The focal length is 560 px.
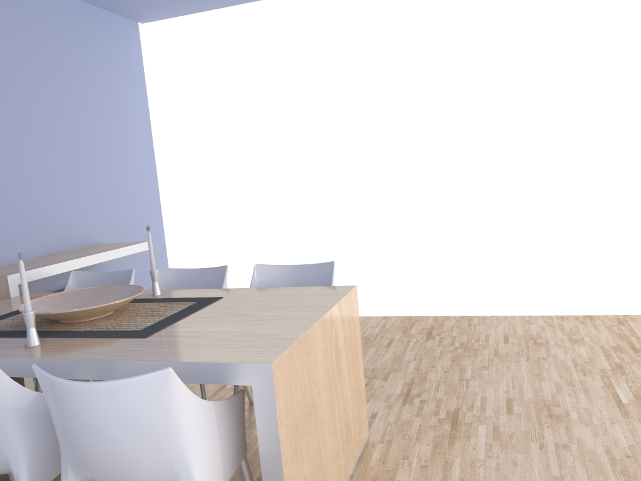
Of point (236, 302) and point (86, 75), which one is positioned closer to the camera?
point (236, 302)

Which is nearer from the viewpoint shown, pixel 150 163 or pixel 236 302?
pixel 236 302

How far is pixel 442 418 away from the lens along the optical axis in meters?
2.70

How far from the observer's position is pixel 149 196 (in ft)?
16.3

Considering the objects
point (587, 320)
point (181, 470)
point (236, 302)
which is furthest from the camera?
point (587, 320)

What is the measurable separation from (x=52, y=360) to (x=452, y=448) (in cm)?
165

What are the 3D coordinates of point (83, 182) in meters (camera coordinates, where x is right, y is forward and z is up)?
(-1.79, 4.18, 0.44)

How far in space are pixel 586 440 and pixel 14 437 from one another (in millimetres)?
2188

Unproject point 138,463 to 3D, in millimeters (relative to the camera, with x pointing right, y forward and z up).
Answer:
(-473, 1443, -578)

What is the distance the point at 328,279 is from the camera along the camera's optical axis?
2.79 metres

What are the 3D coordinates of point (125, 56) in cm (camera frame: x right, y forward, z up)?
(-166, 474, 157)

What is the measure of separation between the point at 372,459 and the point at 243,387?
94 centimetres

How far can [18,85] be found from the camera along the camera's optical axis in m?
3.65

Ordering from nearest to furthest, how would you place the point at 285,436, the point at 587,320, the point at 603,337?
the point at 285,436 < the point at 603,337 < the point at 587,320

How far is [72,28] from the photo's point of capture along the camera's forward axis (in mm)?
4148

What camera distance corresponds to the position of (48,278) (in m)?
3.82

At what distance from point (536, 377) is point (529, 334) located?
2.64 feet

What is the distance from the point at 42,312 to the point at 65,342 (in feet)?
0.75

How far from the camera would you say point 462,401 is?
2.87 meters

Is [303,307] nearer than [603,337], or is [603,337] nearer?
[303,307]

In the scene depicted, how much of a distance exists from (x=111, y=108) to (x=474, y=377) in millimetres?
3462

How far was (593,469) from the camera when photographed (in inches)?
85.0

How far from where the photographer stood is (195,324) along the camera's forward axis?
2.07 meters
